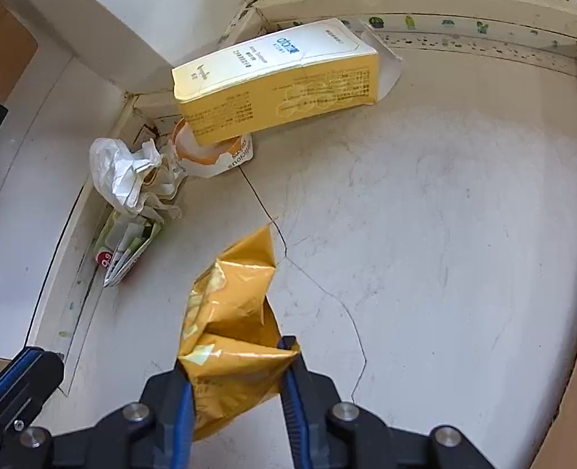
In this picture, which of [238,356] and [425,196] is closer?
[238,356]

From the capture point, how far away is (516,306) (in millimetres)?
137

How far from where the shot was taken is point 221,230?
0.227 meters

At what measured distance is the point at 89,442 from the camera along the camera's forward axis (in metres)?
0.061

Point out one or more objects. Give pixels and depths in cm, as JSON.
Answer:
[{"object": "crumpled yellow snack bag", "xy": [231, 325], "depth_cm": 10.8}]

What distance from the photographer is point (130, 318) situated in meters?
0.236

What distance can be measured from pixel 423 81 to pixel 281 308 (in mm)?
169

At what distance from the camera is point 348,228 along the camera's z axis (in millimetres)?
189

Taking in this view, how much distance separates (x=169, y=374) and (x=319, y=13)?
0.262m

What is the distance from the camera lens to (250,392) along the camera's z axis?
0.100 m

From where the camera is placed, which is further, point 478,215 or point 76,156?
point 76,156

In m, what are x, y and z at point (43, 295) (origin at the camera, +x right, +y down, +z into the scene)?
(-0.205, 0.050, 0.237)

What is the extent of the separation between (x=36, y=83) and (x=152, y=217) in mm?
148

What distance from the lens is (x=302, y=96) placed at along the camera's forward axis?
0.188m

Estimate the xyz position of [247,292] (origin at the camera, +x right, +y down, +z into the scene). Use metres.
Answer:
(-0.013, 0.019, 0.114)

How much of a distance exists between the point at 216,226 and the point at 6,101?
0.191 metres

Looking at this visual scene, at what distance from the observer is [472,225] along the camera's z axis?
16.0cm

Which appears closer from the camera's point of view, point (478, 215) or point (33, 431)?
point (33, 431)
